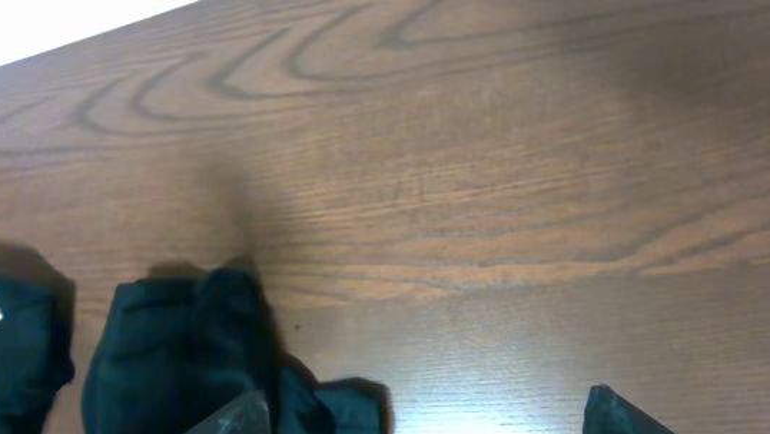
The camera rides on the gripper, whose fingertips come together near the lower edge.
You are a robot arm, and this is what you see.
1. from the fingertips, is the small black garment near (186,355) under 600 millimeters away
Yes
